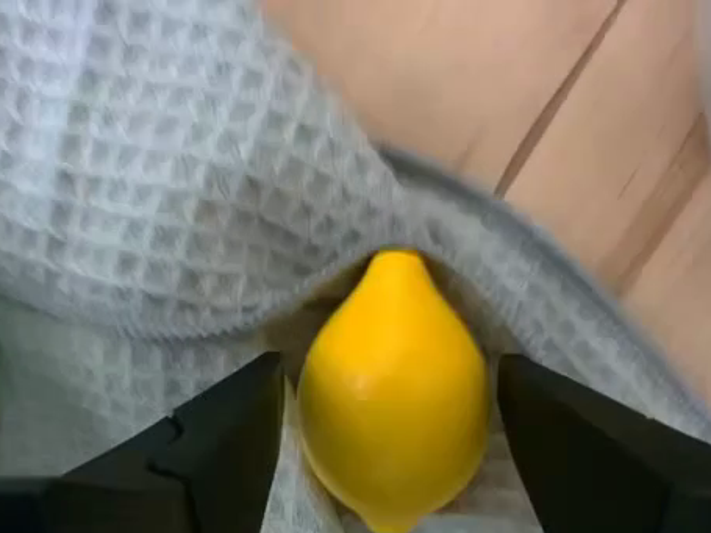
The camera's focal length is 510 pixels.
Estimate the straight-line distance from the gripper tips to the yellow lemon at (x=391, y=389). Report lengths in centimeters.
0.7

